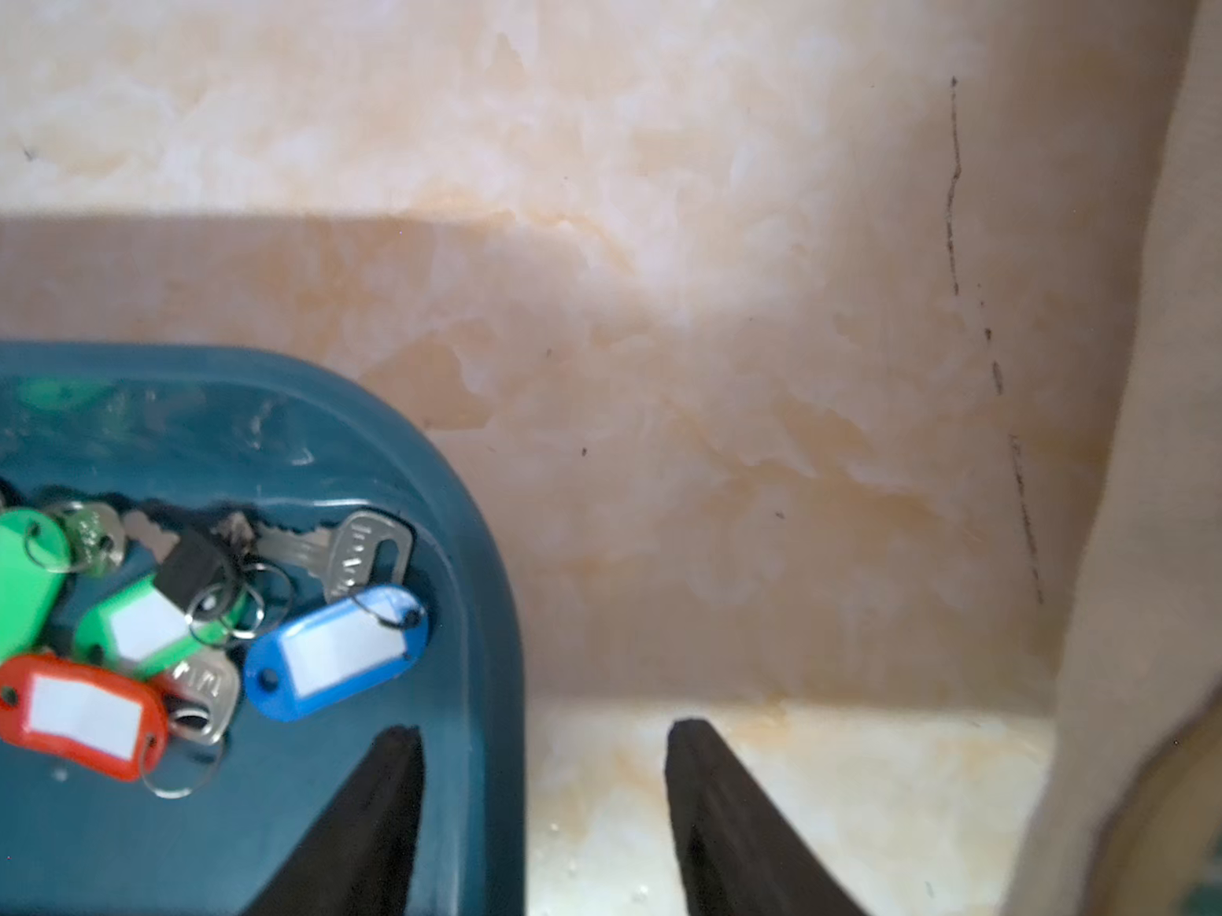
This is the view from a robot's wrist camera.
- Say the depth of the red tag seen at <80, 713>. [mm] No need to be exact. Digits only.
= 131
- distance camera the blue tag seen at <348, 647>
[mm] No need to be exact. Digits only.
= 134
- How long would the blue tag seen at <348, 647> be if I held it up to a ruler in mm? No need to be exact. Digits only.
= 50
